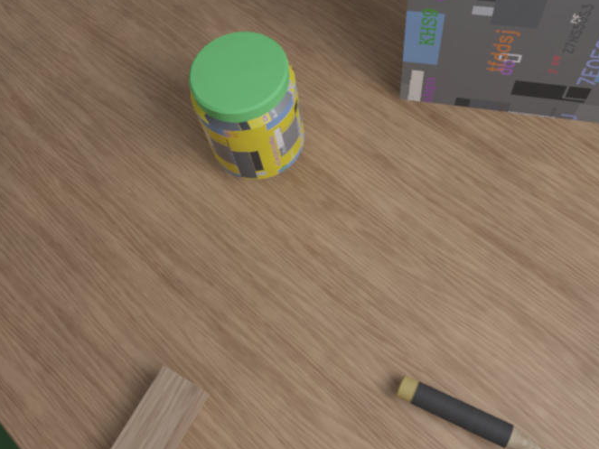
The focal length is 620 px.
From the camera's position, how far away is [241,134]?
47.1 cm

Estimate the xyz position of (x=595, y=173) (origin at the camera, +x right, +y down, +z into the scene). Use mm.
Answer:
(240, -41, 515)

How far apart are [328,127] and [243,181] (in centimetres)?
9.1

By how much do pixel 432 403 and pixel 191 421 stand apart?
0.177 metres

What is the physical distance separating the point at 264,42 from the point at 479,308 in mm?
262

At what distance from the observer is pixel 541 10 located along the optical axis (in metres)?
0.435

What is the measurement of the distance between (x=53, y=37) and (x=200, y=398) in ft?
1.373

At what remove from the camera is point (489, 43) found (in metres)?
0.475

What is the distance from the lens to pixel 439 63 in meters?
0.508

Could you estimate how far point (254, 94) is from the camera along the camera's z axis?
45.5 centimetres

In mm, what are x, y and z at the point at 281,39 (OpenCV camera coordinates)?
(-18, -182, 607)

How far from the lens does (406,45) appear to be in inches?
19.57

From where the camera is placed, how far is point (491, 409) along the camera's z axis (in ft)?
1.471

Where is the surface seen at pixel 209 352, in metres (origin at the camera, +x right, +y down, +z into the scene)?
(-0.072, 0.101, 0.485)

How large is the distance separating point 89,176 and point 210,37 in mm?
185

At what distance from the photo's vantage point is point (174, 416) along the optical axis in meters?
0.444

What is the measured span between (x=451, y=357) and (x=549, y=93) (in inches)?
9.00

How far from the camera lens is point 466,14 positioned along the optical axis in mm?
453
